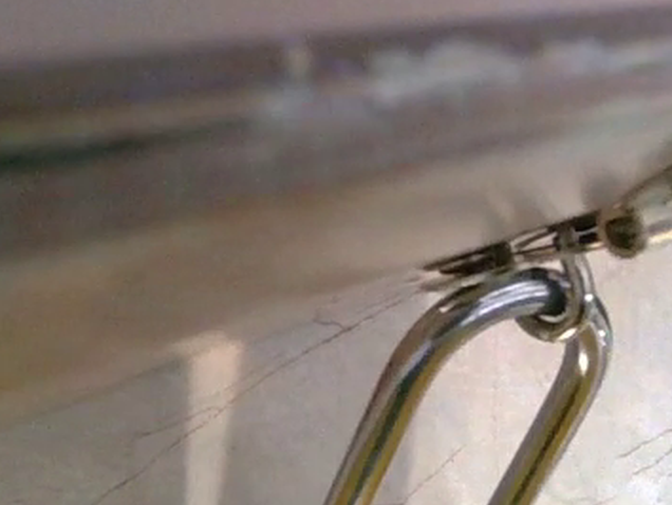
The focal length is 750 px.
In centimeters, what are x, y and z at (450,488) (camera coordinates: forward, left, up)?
(12.0, -1.9, -3.9)

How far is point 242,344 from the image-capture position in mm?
110

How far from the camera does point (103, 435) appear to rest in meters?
0.10

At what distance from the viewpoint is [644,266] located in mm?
162

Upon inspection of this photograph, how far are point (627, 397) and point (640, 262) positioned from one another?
3.1 centimetres

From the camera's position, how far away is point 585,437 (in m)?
0.14

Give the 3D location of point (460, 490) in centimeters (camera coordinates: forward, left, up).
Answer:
(12.1, -2.1, -4.0)

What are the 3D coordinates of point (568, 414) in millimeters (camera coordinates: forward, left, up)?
(86, -27, -19)

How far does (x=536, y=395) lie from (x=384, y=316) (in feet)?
0.11

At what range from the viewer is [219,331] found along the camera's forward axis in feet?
0.36

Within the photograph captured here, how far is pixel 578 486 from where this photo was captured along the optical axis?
0.438ft

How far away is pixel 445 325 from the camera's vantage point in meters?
0.08

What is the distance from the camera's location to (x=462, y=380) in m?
0.13

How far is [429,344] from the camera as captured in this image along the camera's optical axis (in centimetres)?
7.6

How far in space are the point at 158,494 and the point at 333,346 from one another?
36 millimetres

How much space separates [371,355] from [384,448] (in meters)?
0.04
